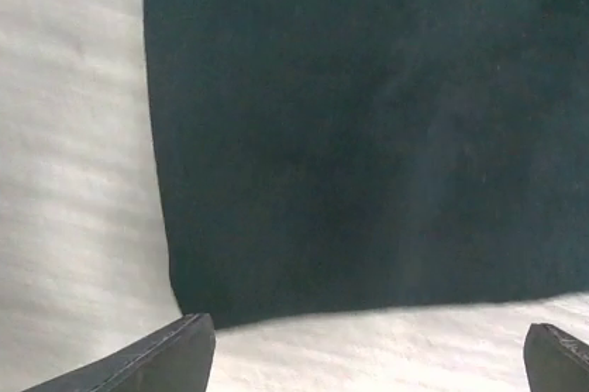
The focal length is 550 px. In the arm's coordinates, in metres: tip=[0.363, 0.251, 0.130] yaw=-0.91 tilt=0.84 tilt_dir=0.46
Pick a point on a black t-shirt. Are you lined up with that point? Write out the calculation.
Black t-shirt: at (406, 119)
Going straight down, the gripper lands at: (325, 300)
Gap right in the picture ~ 0.030 m
Gap up in the picture ~ 0.073 m
Picture right, in the arm's axes = (cos(yaw), sin(yaw)) = (cos(-0.91), sin(-0.91)) = (0.614, -0.790)
Picture up, in the arm's axes = (-sin(yaw), cos(yaw)) = (0.790, 0.614)
Move = gap right * picture right + gap up * picture up = 0.030 * (0.614, -0.790) + 0.073 * (0.790, 0.614) = (0.076, 0.021) m
Target = tip + move = (0.363, 0.251) + (0.076, 0.021) = (0.439, 0.272) m
Distance to move = sqrt(0.076**2 + 0.021**2) = 0.079 m
Lined up (within 0.02 m)? 0.079 >= 0.02, so no
